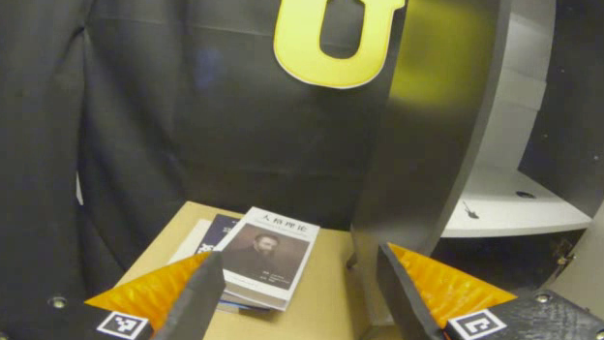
In camera coordinates, the portrait cover at [267, 255] has a depth of 54.7 centimetres.
The estimated depth of the cabinet at [533, 76] from the camera is 49.3 centimetres.
In this photo, of the dark side wall at [446, 76] and the surface at [559, 57], the more distant one is the surface at [559, 57].
The distance between the camera and the surface at [426, 147] comes out to 36.9 centimetres.
